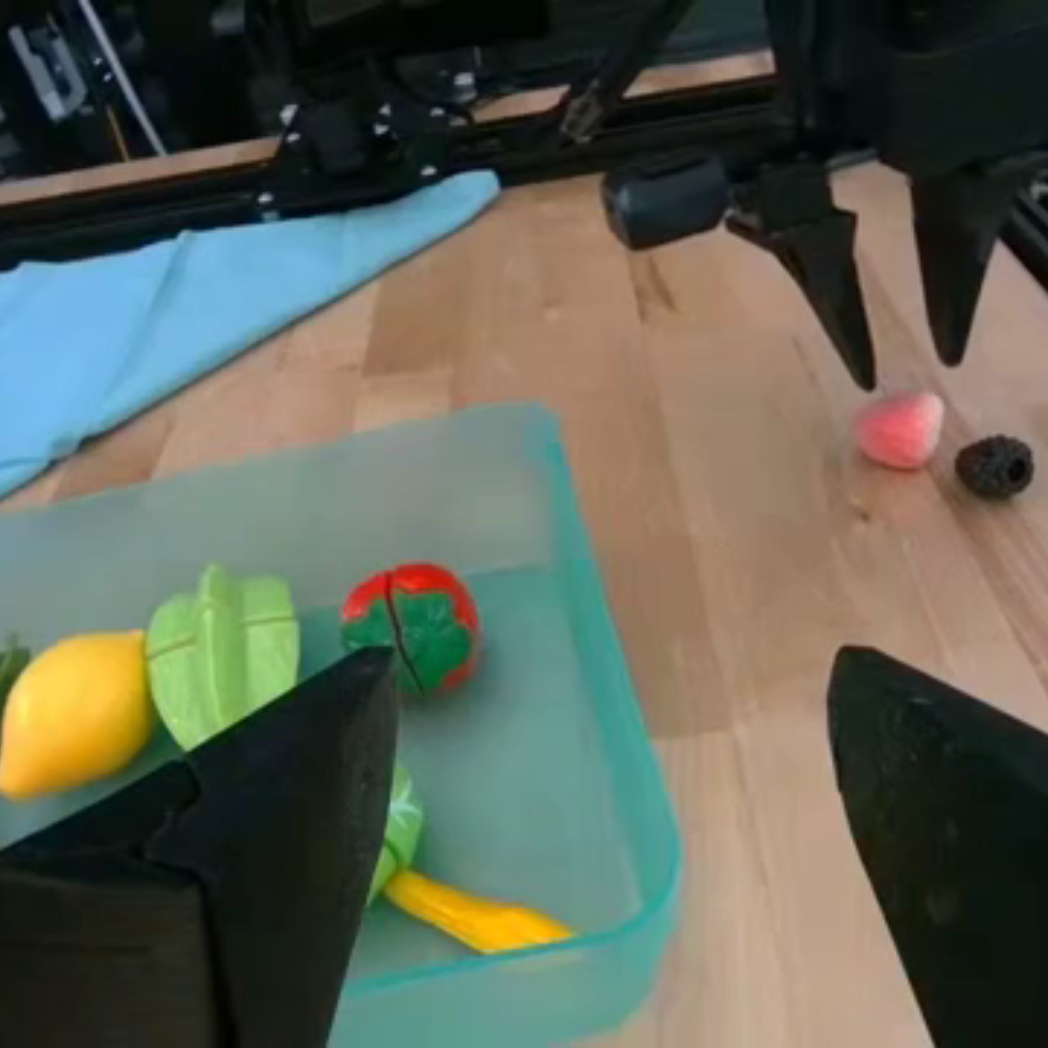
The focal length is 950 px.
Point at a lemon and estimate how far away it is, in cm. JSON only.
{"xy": [80, 723], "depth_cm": 28.7}
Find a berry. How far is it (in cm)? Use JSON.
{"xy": [994, 461], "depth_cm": 33.2}
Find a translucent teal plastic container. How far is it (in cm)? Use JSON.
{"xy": [554, 834], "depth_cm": 26.9}
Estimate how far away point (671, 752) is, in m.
0.284
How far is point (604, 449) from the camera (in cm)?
39.9
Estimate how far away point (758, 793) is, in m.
0.269
